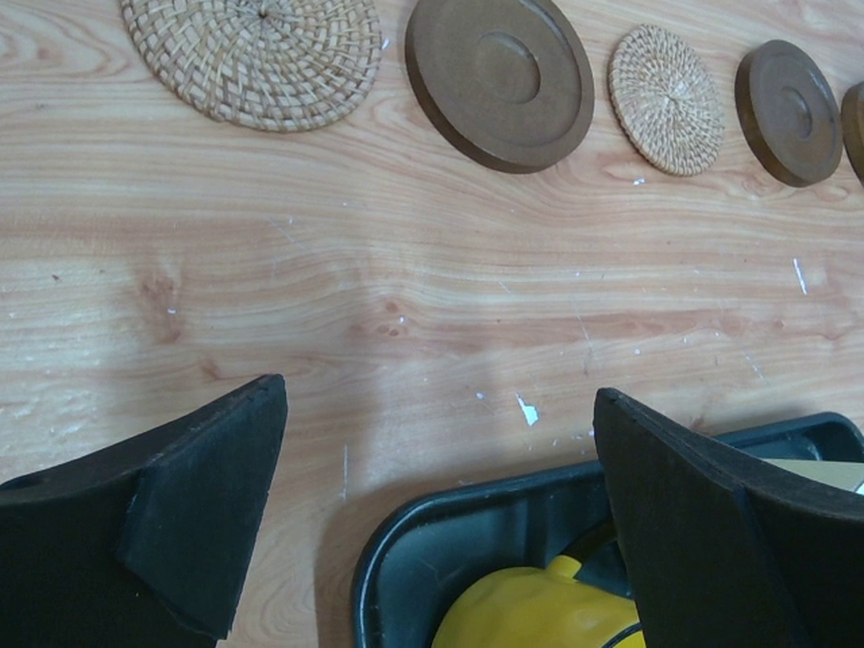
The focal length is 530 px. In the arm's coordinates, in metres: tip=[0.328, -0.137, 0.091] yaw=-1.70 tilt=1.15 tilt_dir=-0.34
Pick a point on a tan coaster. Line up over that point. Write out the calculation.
Tan coaster: pixel (284, 66)
Spot straight below the gripper: (358, 411)
Offset right in the image ≈ -0.045 m
Offset up in the image ≈ 0.142 m
Image right, in the arm's axes = (cos(yaw), sin(yaw)) = (cos(-1.70), sin(-1.70)) = (-0.129, -0.992)
Image up, in the arm's axes = (-sin(yaw), cos(yaw)) = (0.992, -0.129)
Move = offset right × image right + offset up × image up = -0.045 × (-0.129, -0.992) + 0.142 × (0.992, -0.129) = (0.147, 0.026) m
New position = tip + move = (0.328, -0.137) + (0.147, 0.026) = (0.475, -0.111) m
Length of the move = √(0.147² + 0.026²) = 0.149 m
Lined up before moving (within 0.02 m)? 0.149 ≥ 0.02, so no
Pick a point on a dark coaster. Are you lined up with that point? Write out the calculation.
Dark coaster: pixel (500, 70)
Spot straight below the gripper: (358, 411)
Offset right in the image ≈ 0.063 m
Offset up in the image ≈ 0.178 m
Image right, in the arm's axes = (cos(yaw), sin(yaw)) = (cos(-1.70), sin(-1.70)) = (-0.129, -0.992)
Image up, in the arm's axes = (-sin(yaw), cos(yaw)) = (0.992, -0.129)
Move = offset right × image right + offset up × image up = 0.063 × (-0.129, -0.992) + 0.178 × (0.992, -0.129) = (0.168, -0.085) m
New position = tip + move = (0.328, -0.137) + (0.168, -0.085) = (0.496, -0.222) m
Length of the move = √(0.168² + (-0.085)²) = 0.188 m
Lined up (within 0.02 m)? 0.188 ≥ 0.02, so no
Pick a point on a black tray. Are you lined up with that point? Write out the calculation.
Black tray: pixel (439, 543)
Spot straight below the gripper: (358, 411)
Offset right in the image ≈ 0.039 m
Offset up in the image ≈ -0.054 m
Image right, in the arm's axes = (cos(yaw), sin(yaw)) = (cos(-1.70), sin(-1.70)) = (-0.129, -0.992)
Image up, in the arm's axes = (-sin(yaw), cos(yaw)) = (0.992, -0.129)
Move = offset right × image right + offset up × image up = 0.039 × (-0.129, -0.992) + (-0.054) × (0.992, -0.129) = (-0.059, -0.032) m
New position = tip + move = (0.328, -0.137) + (-0.059, -0.032) = (0.269, -0.169) m
Length of the move = √((-0.059)² + (-0.032)²) = 0.067 m
Lined up (within 0.02 m)? 0.067 ≥ 0.02, so no
